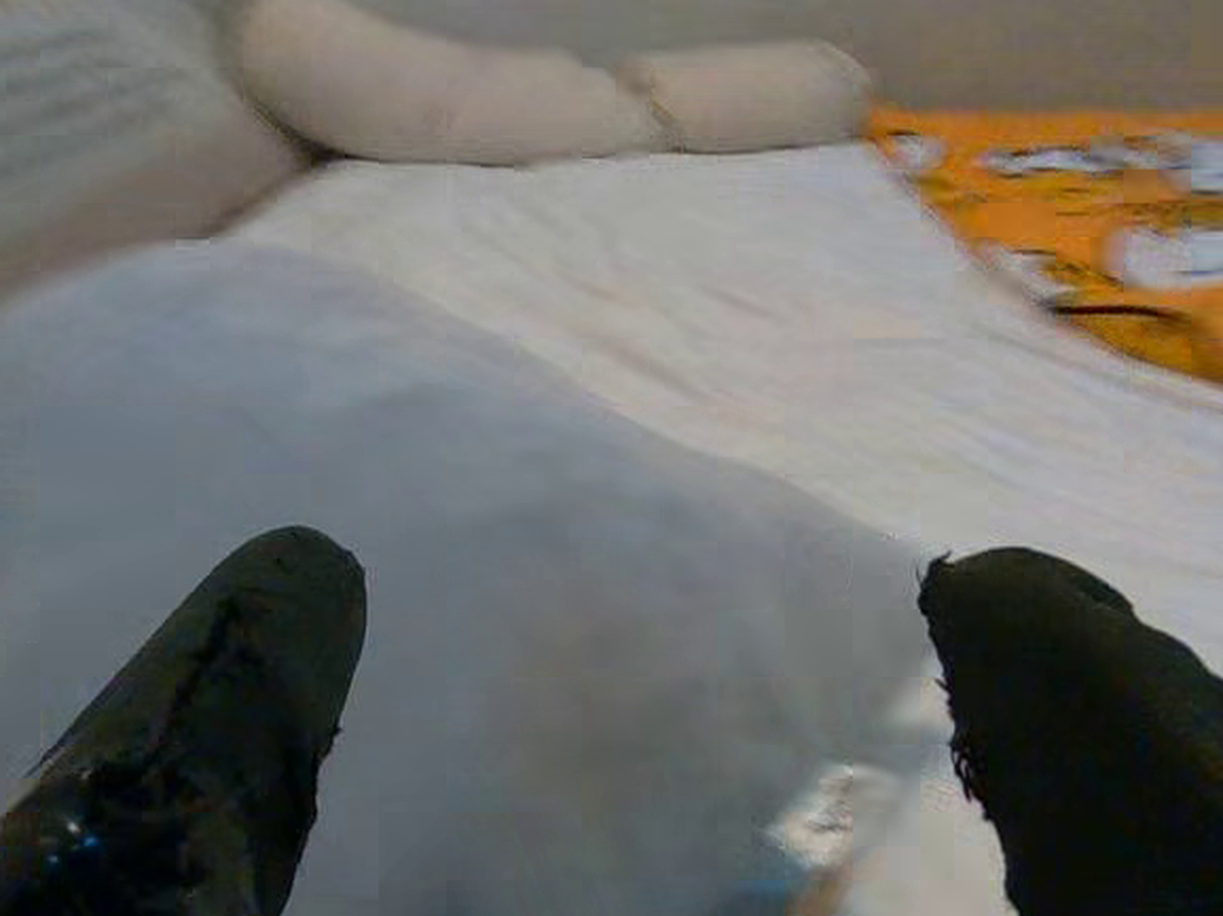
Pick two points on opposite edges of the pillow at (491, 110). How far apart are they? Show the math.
Physical span ≈ 47.2 cm
Opposite edges: (234, 52), (650, 147)
Apparent span = √((650 − 234)² + (147 − 52)²) = 427 px
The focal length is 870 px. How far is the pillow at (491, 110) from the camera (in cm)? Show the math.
Depth = focal length × physical span ÷ apparent span = 870 × 47.2 ÷ 427 = 96.2 cm
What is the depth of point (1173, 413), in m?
0.482
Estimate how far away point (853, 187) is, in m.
0.837
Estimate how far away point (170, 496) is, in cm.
21.4
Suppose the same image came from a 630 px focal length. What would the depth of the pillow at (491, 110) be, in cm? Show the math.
Depth = focal length × physical span ÷ apparent span = 630 × 47.2 ÷ 427 = 69.6 cm
